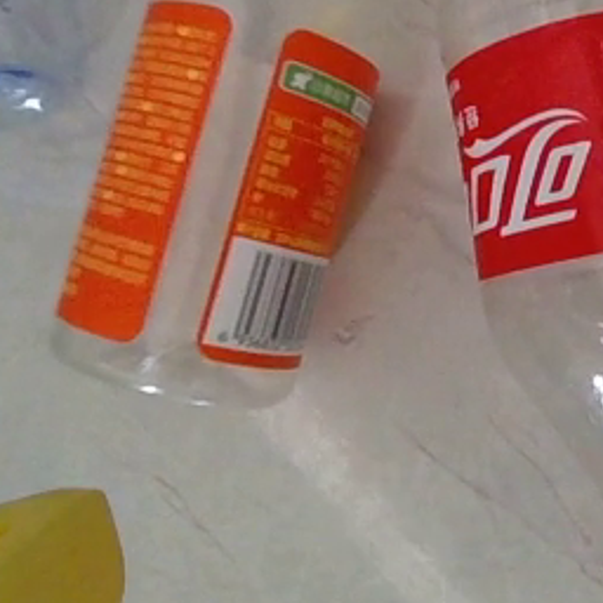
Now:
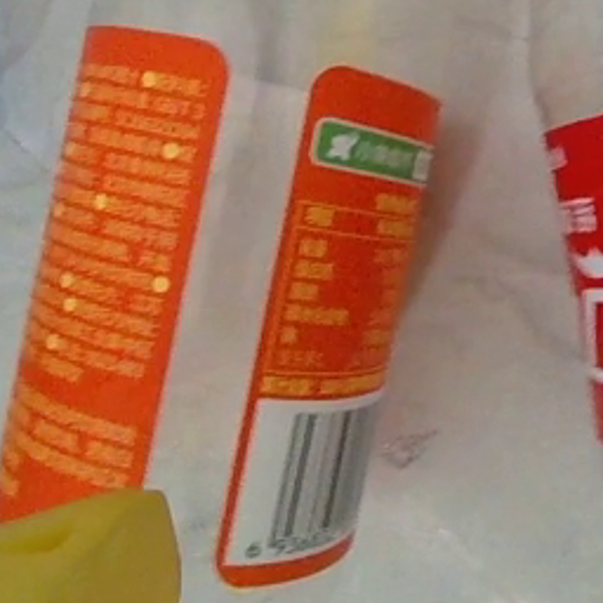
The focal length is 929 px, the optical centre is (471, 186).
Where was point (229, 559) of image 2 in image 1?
[207, 339]
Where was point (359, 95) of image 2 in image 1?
[315, 50]
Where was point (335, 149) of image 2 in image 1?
[296, 81]
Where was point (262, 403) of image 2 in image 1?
[236, 239]
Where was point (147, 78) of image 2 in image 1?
[181, 30]
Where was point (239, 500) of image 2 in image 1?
[216, 300]
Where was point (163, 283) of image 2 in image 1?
[180, 156]
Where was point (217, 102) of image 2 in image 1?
[223, 45]
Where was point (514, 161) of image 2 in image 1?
[435, 123]
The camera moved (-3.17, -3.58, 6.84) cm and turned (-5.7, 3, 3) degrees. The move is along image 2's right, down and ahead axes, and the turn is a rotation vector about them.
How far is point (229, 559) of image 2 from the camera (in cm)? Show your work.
Same point in image 1: (207, 339)
Lens distortion: small
With the camera's turn undone = (207, 339) rotated by (5.7, -3, -3) degrees = (163, 262)
Parallax in y = 262 - 559 = -297 px
Pixels from centre = 262 - 186 = 76 px
Depth = (focal length * move down - pixels from centre * move ahead) / parallax = (929 * (-3.58) - 76 * 6.84) / (-297) = (-3325.82 - 519.84) / (-297) = -3845.66 / (-297) = 12.9 cm
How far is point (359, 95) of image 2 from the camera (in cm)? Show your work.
Same point in image 1: (315, 50)
Lens distortion: small
With the camera's turn undone = (315, 50) rotated by (5.7, -3, -3) degrees = (251, -38)
Parallax in y = -38 - 95 = -133 px
Pixels from centre = -38 - 186 = -224 px
Depth = (focal length * move down - pixels from centre * move ahead) / parallax = (929 * (-3.58) - (-224) * 6.84) / (-133) = (-3325.82 - (-1532.16)) / (-133) = -1793.66 / (-133) = 13.5 cm
